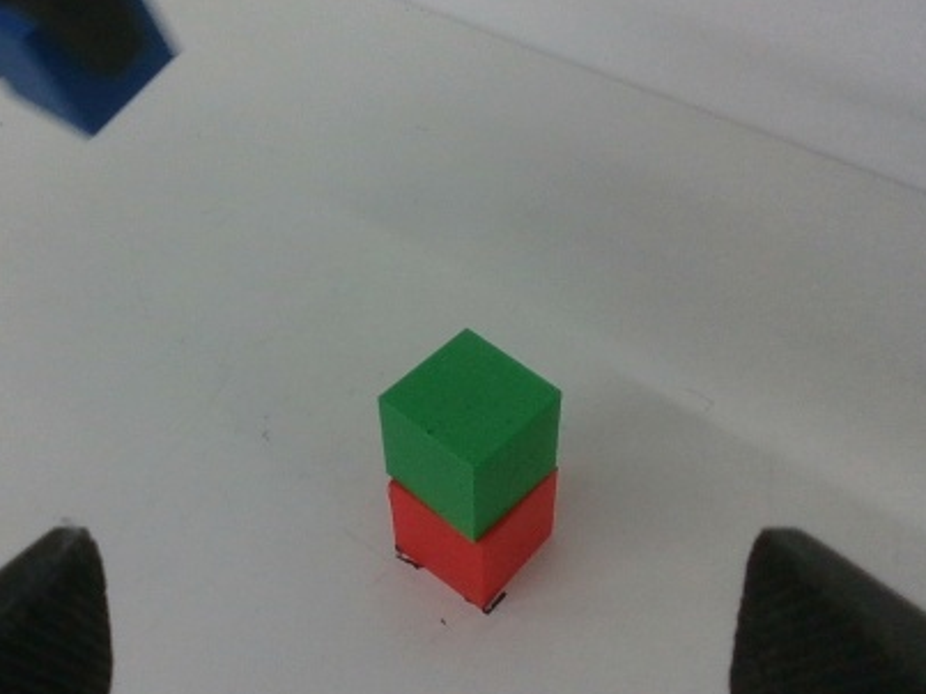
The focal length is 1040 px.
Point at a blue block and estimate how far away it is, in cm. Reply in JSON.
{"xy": [81, 93], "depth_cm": 35.1}
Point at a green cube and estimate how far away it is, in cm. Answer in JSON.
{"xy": [469, 410], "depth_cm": 38.6}
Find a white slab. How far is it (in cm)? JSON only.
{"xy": [51, 329], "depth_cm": 58.1}
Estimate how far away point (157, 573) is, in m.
0.47
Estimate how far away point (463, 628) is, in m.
0.44
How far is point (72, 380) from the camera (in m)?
0.56
